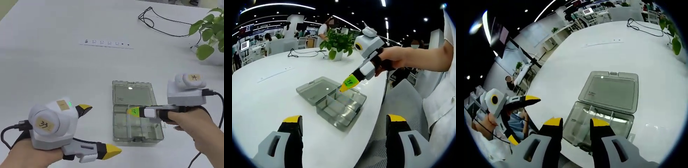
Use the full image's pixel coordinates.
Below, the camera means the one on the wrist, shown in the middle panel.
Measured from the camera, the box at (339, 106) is 28.9 cm away.
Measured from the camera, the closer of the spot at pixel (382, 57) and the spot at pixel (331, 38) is the spot at pixel (382, 57).
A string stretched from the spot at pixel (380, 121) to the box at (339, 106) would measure 17.5 cm.
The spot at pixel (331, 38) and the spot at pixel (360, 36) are 56.1 cm apart.
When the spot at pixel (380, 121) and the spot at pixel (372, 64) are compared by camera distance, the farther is the spot at pixel (380, 121).
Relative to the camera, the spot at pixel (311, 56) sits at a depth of 73.5 cm.
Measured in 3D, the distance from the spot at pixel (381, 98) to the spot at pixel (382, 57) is 27.5 cm.
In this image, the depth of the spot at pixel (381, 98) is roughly 38.3 cm.
